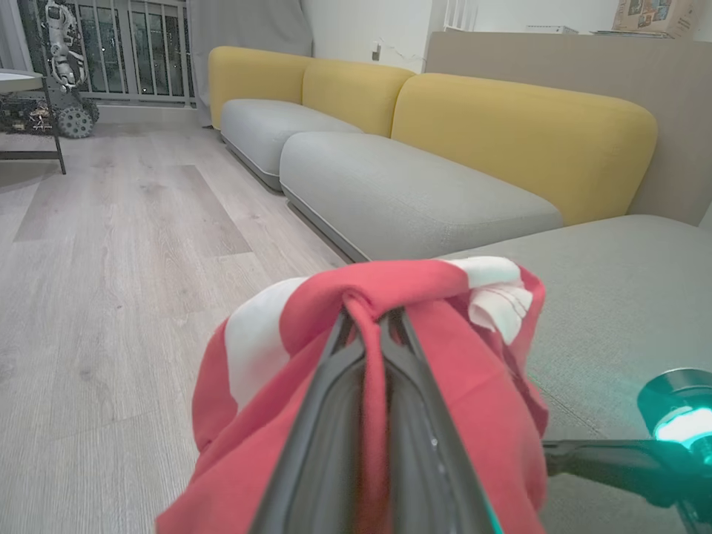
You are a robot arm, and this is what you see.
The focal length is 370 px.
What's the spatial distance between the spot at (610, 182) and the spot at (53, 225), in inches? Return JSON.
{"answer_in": 77.9}
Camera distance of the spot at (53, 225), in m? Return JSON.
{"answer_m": 1.399}
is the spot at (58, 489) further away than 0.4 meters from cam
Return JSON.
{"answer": true}
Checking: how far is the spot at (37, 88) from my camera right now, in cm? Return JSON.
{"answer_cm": 164.2}
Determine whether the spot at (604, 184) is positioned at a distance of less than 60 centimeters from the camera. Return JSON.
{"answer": false}
